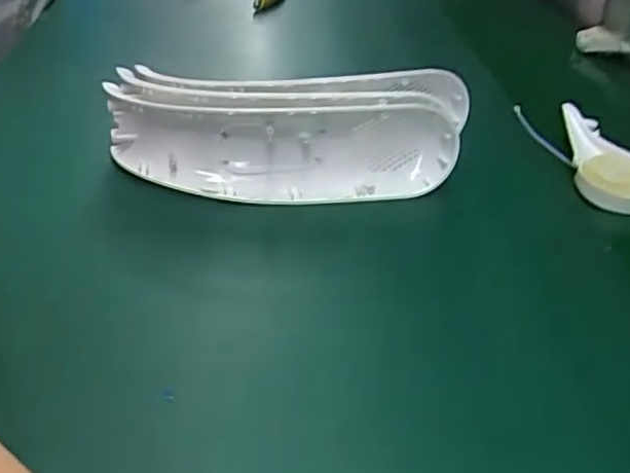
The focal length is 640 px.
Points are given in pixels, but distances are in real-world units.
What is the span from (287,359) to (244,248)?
0.375 feet

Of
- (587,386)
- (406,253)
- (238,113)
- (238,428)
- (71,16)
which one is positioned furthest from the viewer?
(71,16)

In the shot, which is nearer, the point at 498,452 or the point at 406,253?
the point at 406,253

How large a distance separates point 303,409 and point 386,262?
0.138m

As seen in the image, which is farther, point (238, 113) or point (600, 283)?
point (600, 283)

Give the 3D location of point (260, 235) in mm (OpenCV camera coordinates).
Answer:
(-30, 0, 354)

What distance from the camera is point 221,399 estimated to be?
0.449 meters

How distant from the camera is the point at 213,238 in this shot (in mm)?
351

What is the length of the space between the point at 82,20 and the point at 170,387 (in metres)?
0.600

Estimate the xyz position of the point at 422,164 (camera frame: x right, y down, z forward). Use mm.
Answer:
(60, -41, 362)

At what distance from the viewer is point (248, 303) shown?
402 millimetres

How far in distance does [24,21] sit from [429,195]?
43.4cm

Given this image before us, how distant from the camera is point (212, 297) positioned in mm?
393

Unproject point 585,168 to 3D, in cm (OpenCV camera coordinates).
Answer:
(16.1, -4.1, 39.2)

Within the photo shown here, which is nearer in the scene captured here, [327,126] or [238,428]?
[327,126]

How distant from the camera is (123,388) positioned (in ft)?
1.425

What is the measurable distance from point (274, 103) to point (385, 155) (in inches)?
2.76

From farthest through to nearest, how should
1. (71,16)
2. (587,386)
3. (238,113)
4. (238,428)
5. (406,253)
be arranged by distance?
1. (71,16)
2. (587,386)
3. (238,428)
4. (406,253)
5. (238,113)

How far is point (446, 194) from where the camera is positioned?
369mm

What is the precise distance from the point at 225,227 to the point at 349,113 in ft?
0.295

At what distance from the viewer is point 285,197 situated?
0.346 m

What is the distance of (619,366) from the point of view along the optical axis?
20.11 inches

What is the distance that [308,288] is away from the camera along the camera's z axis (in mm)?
404
